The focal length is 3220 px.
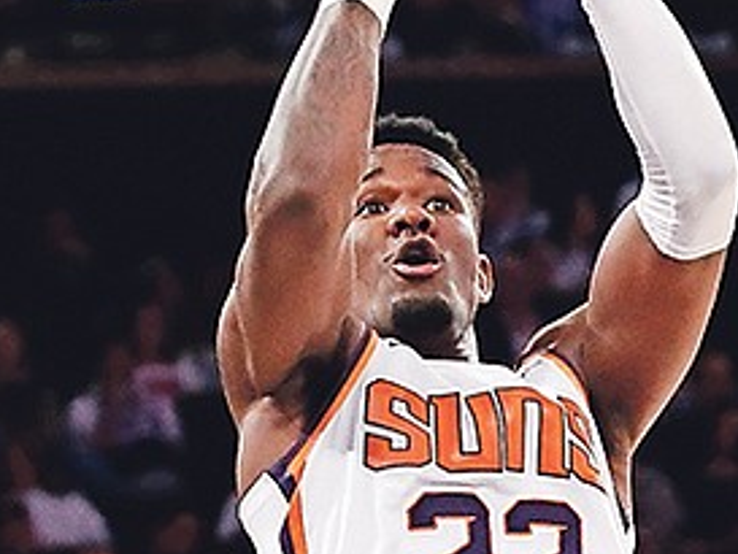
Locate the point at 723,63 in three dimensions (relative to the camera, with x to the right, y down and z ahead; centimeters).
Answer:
(177, -107, 1600)

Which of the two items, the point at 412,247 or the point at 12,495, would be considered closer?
the point at 412,247

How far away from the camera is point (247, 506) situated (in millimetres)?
4620

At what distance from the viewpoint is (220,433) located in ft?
44.4

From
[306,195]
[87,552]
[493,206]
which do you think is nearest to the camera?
[306,195]

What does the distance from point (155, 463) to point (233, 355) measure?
866 centimetres

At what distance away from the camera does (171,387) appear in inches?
534

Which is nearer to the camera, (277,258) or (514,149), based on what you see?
(277,258)

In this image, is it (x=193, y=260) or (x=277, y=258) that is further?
(x=193, y=260)

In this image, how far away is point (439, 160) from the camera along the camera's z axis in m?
4.96

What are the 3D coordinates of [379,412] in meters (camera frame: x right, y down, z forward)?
(0.02, 0.19, 4.57)

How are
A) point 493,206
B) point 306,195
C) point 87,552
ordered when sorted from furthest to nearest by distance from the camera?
point 493,206, point 87,552, point 306,195

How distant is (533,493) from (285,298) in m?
0.44

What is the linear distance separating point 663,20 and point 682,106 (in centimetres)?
13

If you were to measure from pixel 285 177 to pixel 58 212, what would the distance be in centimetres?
1061

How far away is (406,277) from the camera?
15.8ft

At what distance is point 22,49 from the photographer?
1576 centimetres

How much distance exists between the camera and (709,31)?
16.2 metres

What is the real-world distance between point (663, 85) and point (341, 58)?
1.58 feet

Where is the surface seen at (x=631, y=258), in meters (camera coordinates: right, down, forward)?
(0.40, -0.03, 4.85)

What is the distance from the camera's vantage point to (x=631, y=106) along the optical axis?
4689 millimetres

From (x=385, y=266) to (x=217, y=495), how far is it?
8.61 metres

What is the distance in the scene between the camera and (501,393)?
4640 millimetres
